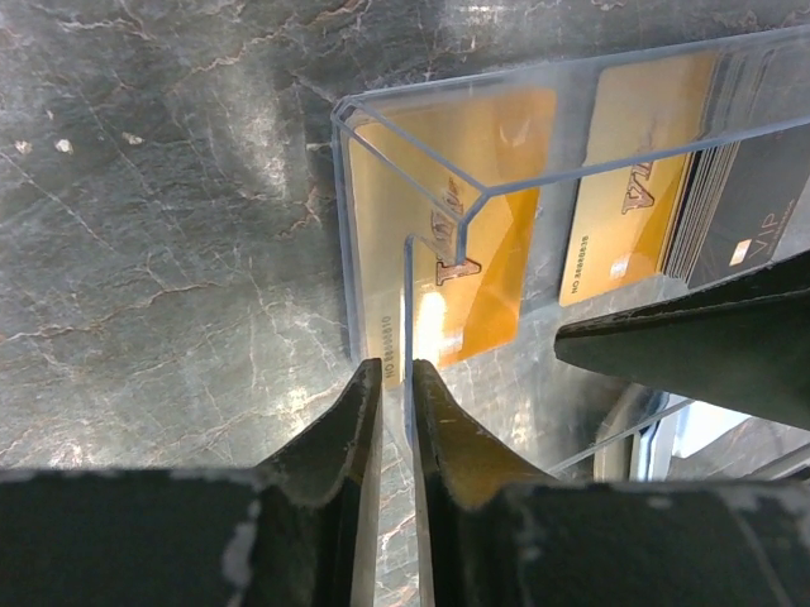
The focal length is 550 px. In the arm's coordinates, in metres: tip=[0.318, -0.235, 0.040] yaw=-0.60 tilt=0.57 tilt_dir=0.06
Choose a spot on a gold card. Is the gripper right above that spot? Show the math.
Gold card: pixel (487, 132)
Spot straight below the gripper: (352, 317)
Error right in the image ≈ 0.045 m
Error up in the image ≈ 0.054 m
Image right, in the arm's axes = (cos(yaw), sin(yaw)) = (cos(-0.60), sin(-0.60)) = (0.825, -0.565)
Image up, in the arm's axes = (-sin(yaw), cos(yaw)) = (0.565, 0.825)
Move = error right × image right + error up × image up = 0.045 × (0.825, -0.565) + 0.054 × (0.565, 0.825) = (0.068, 0.019) m
Goal = tip + move = (0.318, -0.235) + (0.068, 0.019) = (0.386, -0.216) m
Length of the move = √(0.068² + 0.019²) = 0.071 m
Lined up (within 0.02 m)? 0.071 ≥ 0.02, so no
